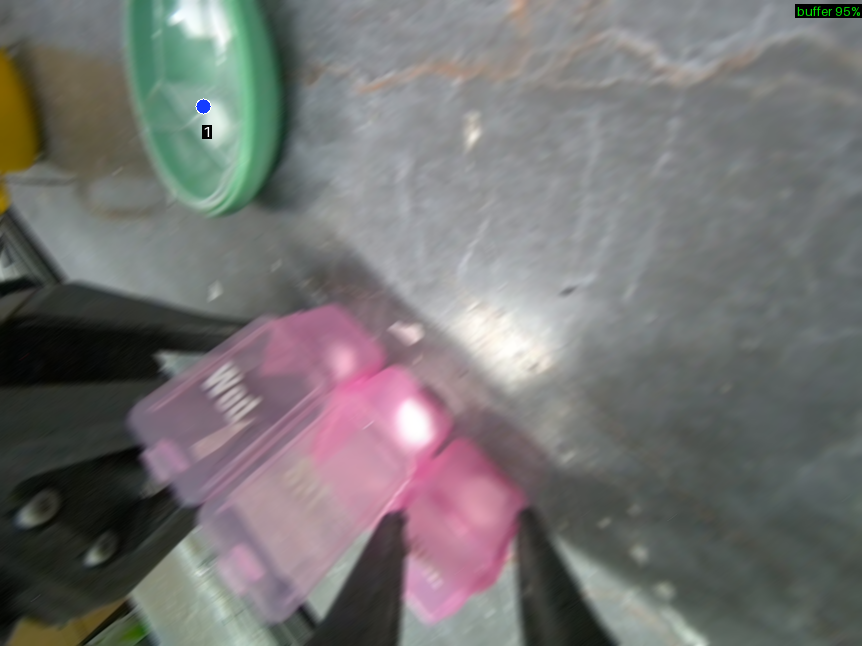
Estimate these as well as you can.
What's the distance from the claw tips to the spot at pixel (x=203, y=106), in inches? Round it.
6

